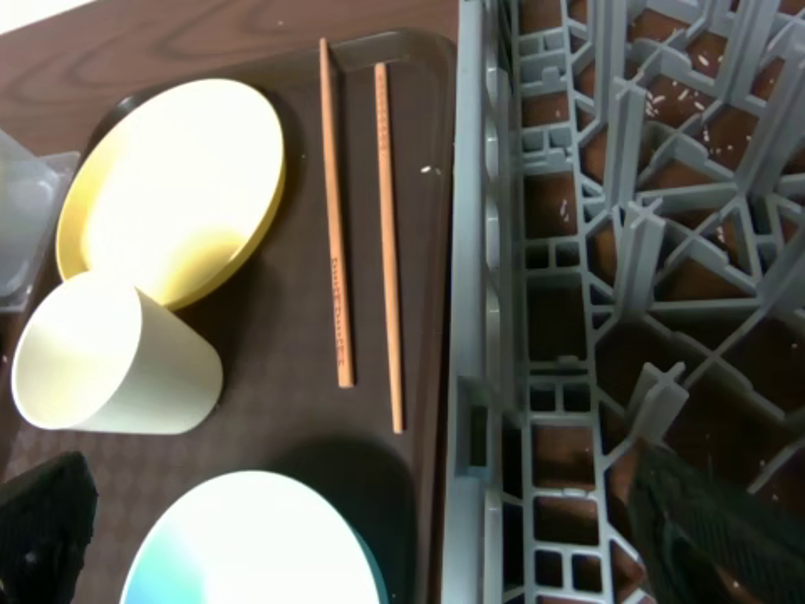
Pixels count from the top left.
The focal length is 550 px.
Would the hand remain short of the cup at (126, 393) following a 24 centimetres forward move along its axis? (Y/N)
N
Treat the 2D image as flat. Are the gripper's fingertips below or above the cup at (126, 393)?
below
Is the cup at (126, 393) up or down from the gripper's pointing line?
down
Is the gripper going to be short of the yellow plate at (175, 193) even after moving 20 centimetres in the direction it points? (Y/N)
Y
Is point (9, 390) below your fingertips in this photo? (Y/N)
N
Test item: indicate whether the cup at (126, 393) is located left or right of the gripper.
left
